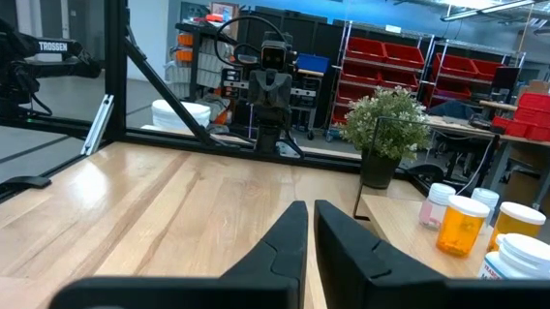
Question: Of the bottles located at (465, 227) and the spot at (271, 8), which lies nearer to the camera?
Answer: the bottles located at (465, 227)

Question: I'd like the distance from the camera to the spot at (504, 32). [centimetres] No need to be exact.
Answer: ~417 centimetres

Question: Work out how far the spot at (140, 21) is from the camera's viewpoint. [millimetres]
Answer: ~4335 millimetres

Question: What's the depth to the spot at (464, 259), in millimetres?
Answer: ~378 millimetres

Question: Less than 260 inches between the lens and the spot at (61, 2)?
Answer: yes

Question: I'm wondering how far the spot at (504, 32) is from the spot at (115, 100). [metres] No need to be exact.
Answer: ~5.12 metres

